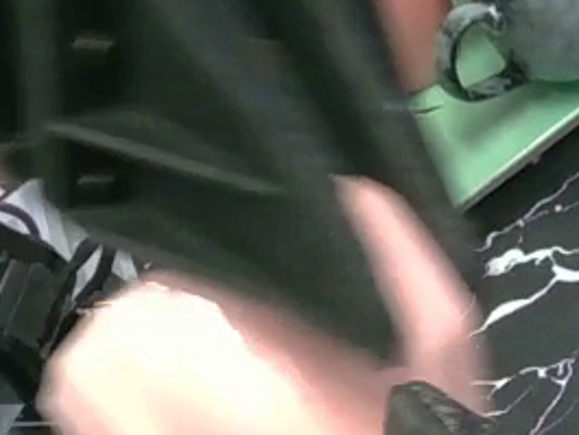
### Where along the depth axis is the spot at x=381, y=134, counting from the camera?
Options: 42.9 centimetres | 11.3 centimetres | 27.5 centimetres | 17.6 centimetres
17.6 centimetres

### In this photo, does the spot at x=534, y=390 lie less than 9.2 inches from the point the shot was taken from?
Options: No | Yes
No

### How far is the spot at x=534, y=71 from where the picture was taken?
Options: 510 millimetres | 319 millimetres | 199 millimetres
510 millimetres

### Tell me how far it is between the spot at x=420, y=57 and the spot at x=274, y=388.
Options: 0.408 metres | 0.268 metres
0.408 metres

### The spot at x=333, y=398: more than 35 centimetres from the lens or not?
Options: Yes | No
No

